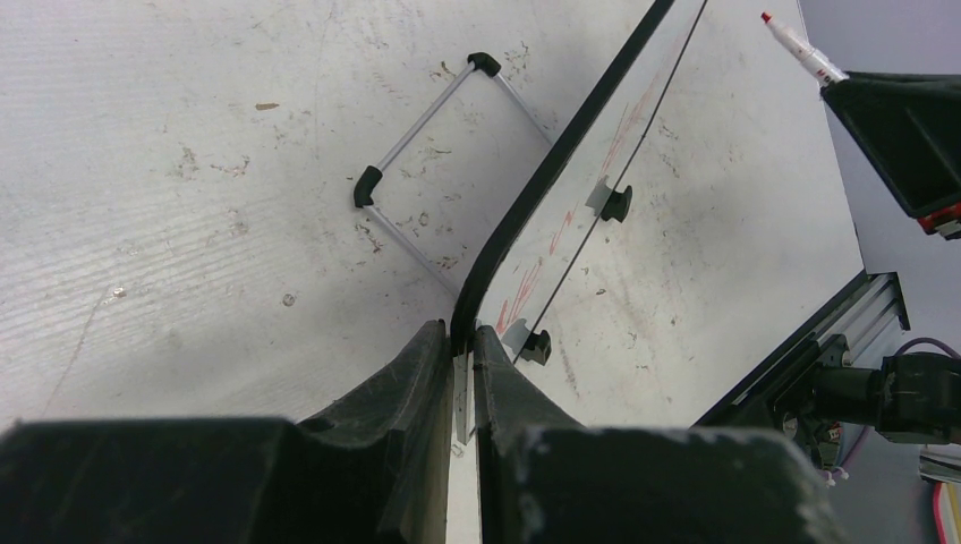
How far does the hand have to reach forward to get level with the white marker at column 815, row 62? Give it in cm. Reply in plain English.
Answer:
About 17.9 centimetres.
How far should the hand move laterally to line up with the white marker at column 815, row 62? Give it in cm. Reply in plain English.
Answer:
For the white marker at column 815, row 62: 18.7 centimetres to the right.
